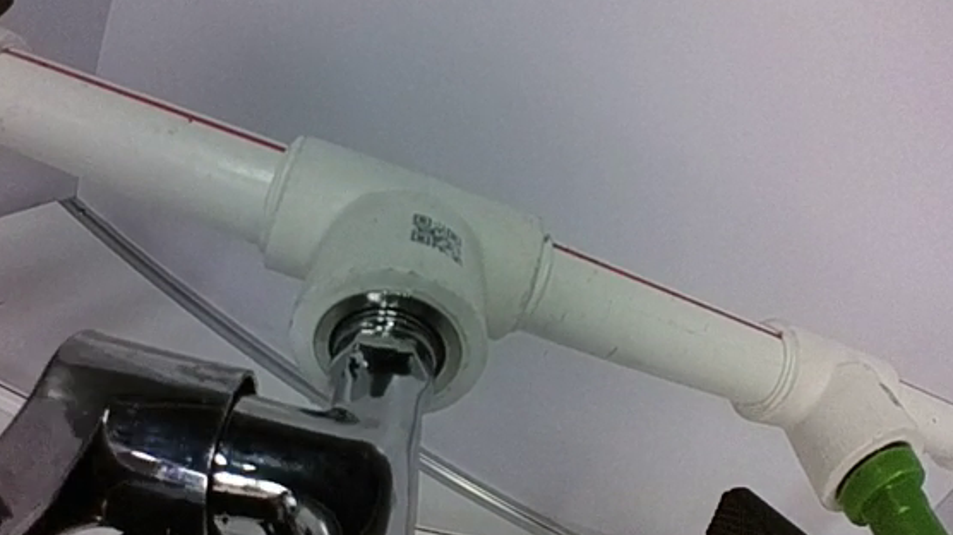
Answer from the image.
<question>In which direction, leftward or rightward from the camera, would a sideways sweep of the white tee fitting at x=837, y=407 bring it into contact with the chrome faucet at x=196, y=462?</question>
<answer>leftward</answer>
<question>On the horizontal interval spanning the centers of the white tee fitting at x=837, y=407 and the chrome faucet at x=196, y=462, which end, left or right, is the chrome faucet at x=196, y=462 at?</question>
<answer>left</answer>
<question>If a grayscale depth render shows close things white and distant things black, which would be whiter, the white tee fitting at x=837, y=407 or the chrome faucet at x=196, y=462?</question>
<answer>the chrome faucet</answer>
